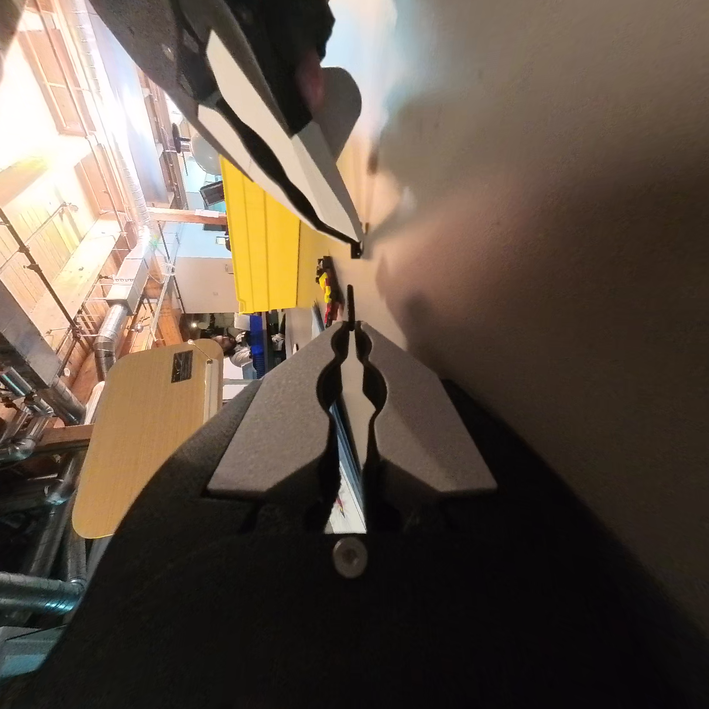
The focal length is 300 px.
Query: please estimate depth for the yellow box @ (268, 249)
(Unit: centimetres) Digits only.
Result: 46.4
Query: please estimate depth for the wooden tabletop @ (146, 433)
(Unit: centimetres) Digits only.
Result: 54.2
Query: please estimate depth for the thin black plate @ (350, 303)
(Unit: centimetres) Digits only.
Result: 15.6
Query: please estimate depth for the spot at pixel (252, 424)
(Unit: centimetres) Digits only.
Result: 8.0
Query: please estimate depth for the spot at pixel (59, 623)
(Unit: centimetres) Digits only.
Result: 256.6
Query: please estimate depth for the spot at pixel (575, 335)
(Unit: centimetres) Digits only.
Result: 6.3
Query: Which is more close to camera, the spot at pixel (6, 137) or the spot at pixel (280, 1)?
Result: spot at pixel (280, 1)
Query: Based on this photo, what's the distance between the thin black plate @ (350, 303) and the wooden tabletop @ (146, 433) (centimetres)? Digits only.
Result: 56.6
